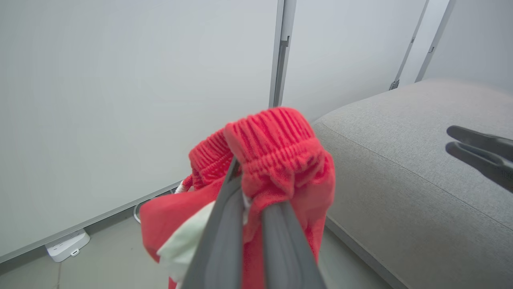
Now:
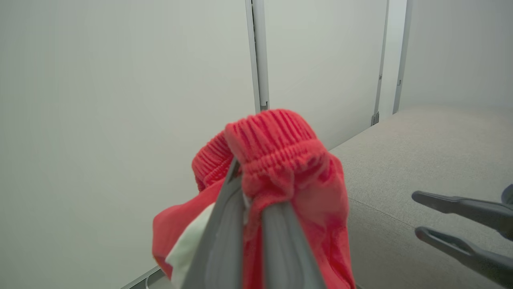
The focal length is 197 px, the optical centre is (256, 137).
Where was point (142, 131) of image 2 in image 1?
[137, 45]
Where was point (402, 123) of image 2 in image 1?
[431, 91]
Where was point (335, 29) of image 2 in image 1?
out of view
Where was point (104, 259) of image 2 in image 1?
[89, 187]
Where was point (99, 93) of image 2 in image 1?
out of view
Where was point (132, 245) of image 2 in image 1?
[120, 177]
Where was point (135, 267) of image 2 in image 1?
[124, 200]
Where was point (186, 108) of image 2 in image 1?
[192, 26]
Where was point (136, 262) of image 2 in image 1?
[125, 195]
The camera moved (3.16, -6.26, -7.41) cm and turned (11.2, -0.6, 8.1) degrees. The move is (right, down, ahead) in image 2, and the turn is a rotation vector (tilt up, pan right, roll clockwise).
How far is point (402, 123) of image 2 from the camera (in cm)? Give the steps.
In image 1: (431, 91)
Lens distortion: too large to triangulate
Depth by eye ≈ 80.2 cm
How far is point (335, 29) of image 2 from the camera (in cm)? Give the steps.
In image 1: out of view, so can't triangulate
Depth by eye ≈ 95.1 cm
